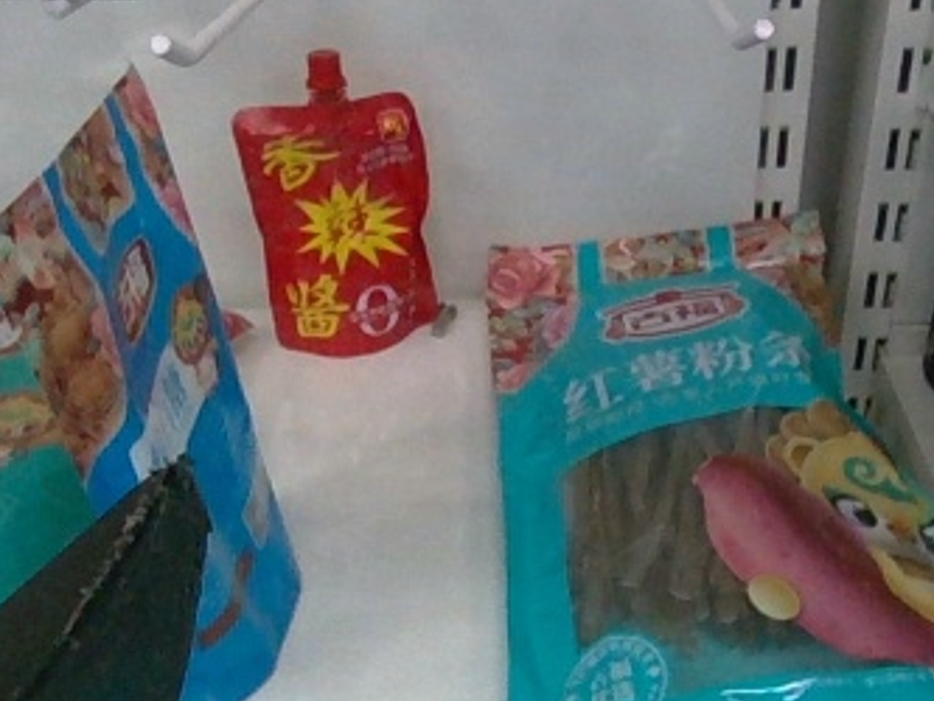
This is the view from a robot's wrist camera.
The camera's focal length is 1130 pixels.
Jaw opening for the red sauce pouch?
Answer:
9.6 cm wide.
closest to cam between the red sauce pouch and the teal noodle packet?
Answer:
The teal noodle packet is closer.
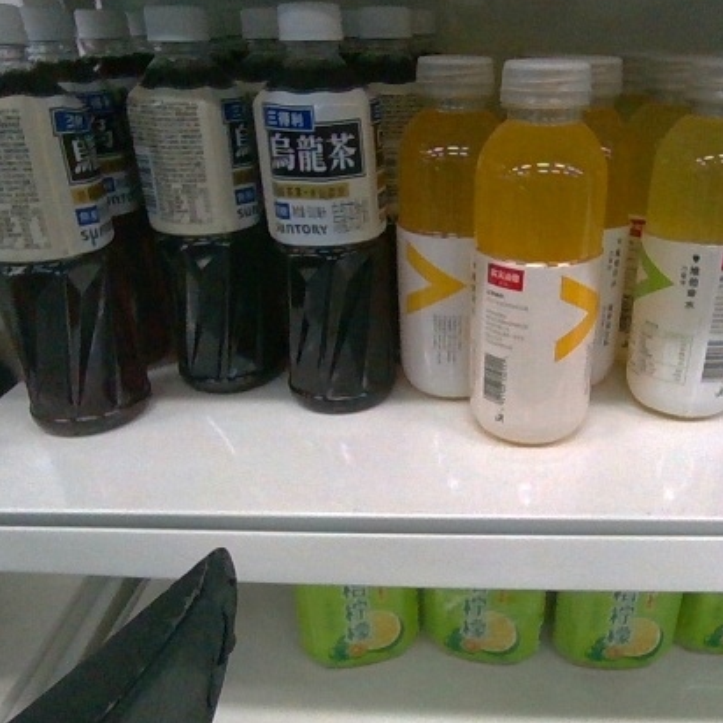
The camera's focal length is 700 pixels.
Jaw opening for the yellow drink bottles?
Answer:
5.9 cm wide.
